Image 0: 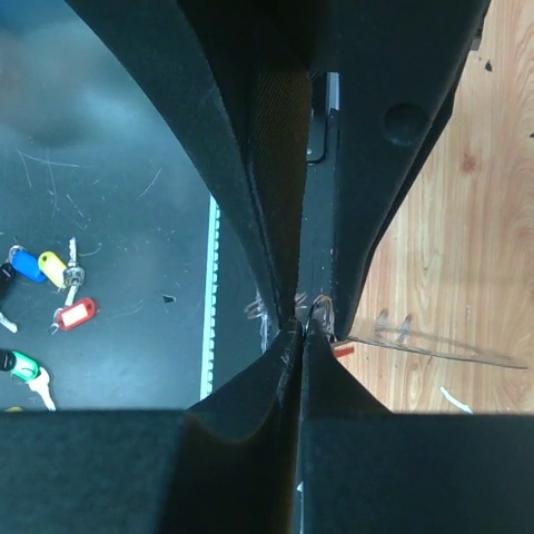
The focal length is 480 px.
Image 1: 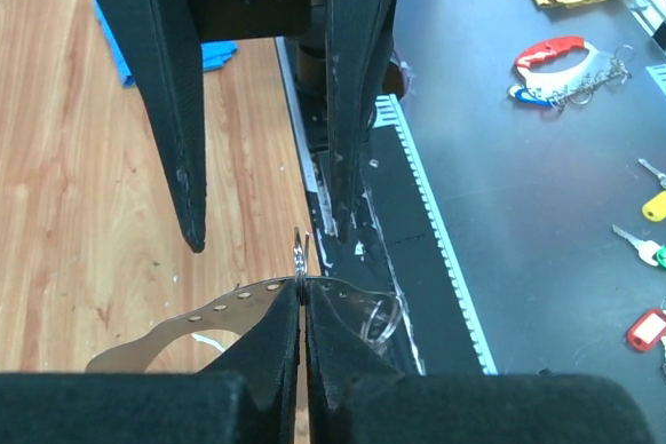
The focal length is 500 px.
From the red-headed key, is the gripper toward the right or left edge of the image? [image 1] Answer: Left.
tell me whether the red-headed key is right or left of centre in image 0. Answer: Left.
